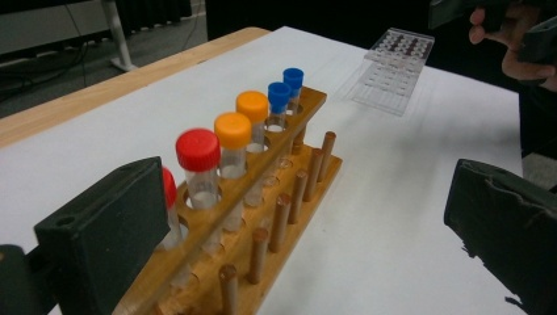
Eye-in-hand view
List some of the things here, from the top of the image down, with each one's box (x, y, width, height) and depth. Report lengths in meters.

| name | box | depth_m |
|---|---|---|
| clear plastic well plate | [348, 28, 87, 88] | 0.450 |
| test tube with blue cap | [282, 67, 21, 49] | 0.221 |
| test tube with blue cap | [264, 81, 28, 105] | 0.201 |
| wooden test tube rack | [113, 87, 229, 228] | 0.223 |
| test tube with orange cap | [236, 91, 33, 116] | 0.176 |
| test tube with orange cap | [214, 112, 37, 119] | 0.156 |
| test tube with red cap | [176, 129, 46, 126] | 0.133 |

